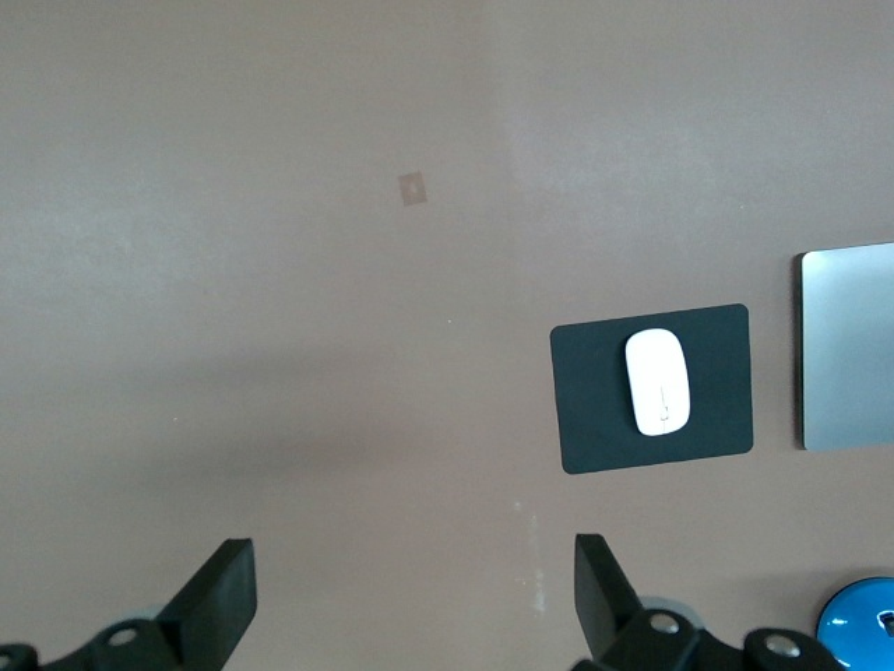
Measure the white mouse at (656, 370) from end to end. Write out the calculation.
Real size ~ 10.9 cm
Opposite edges: (650, 329), (667, 432)
Size in the image = sqrt((667 - 650)**2 + (432 - 329)**2) = 104 px
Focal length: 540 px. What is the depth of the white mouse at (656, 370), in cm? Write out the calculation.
Depth = focal length * real size / size in the image = 540 * 10.9 / 104 = 56.6 cm
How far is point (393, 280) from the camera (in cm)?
55.0
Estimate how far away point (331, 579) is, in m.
0.602
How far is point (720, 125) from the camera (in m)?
0.526
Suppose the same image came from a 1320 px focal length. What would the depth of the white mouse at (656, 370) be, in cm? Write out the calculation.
Depth = focal length * real size / size in the image = 1320 * 10.9 / 104 = 138.3 cm
